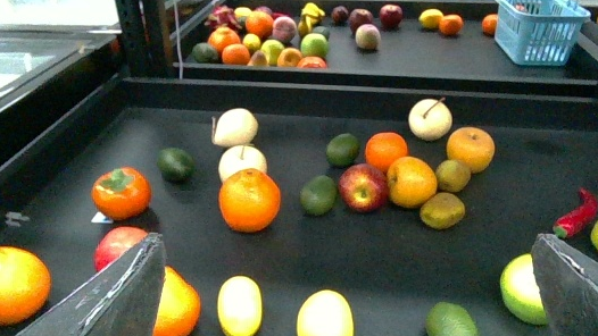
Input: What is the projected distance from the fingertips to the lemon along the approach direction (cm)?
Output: Looking down the gripper's axis, the fingertips are behind the lemon by 26.7 cm.
